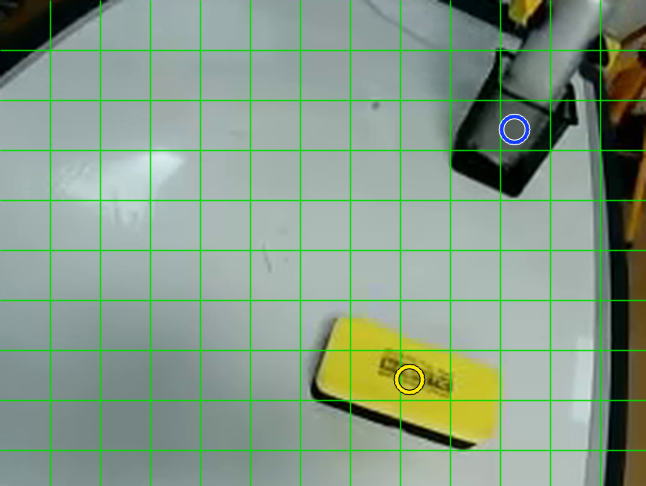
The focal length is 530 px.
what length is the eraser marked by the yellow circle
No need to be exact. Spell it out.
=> Eleven centimetres
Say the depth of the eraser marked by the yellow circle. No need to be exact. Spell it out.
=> Thirty centimetres
